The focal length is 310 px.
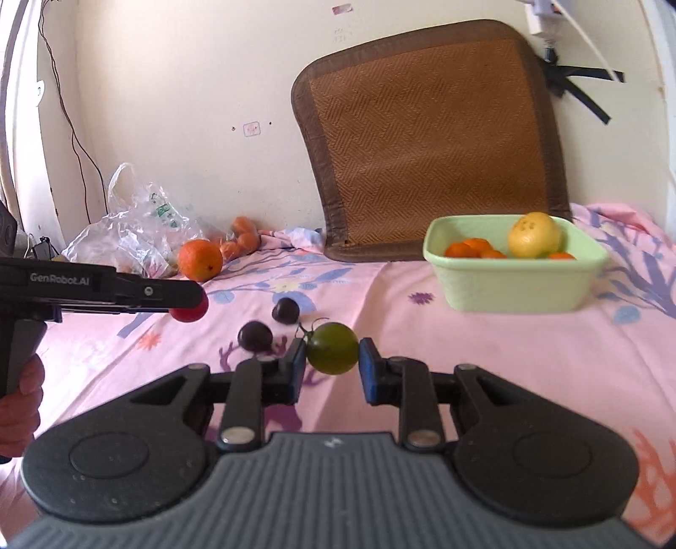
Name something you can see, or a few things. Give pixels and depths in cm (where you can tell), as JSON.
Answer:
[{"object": "green tomato", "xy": [332, 348], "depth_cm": 13.7}, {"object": "big orange", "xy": [199, 260], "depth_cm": 41.5}, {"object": "plastic bag", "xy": [135, 232], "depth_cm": 50.2}, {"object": "green bowl", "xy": [515, 287], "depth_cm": 21.9}, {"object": "table", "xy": [485, 359]}]

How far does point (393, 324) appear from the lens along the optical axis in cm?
25.8

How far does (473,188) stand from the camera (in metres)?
0.41

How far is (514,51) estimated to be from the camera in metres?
0.30

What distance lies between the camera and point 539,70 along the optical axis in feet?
1.00

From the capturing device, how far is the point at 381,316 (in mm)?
271

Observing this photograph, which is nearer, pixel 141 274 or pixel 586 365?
pixel 586 365

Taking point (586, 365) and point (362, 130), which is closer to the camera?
point (586, 365)

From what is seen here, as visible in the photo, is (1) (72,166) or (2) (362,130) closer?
(2) (362,130)

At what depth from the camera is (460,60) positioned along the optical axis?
0.34m

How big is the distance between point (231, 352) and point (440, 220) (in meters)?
0.27

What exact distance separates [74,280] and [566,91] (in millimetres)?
581

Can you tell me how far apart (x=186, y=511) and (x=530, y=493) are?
0.05 metres

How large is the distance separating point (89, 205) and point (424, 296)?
89.0 centimetres

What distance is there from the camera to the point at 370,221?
1.604ft

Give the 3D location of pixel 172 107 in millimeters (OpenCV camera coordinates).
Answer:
(-324, -335, 528)

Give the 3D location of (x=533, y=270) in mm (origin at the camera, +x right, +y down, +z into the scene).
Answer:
(155, 0, 204)

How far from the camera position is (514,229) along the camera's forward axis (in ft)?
1.01
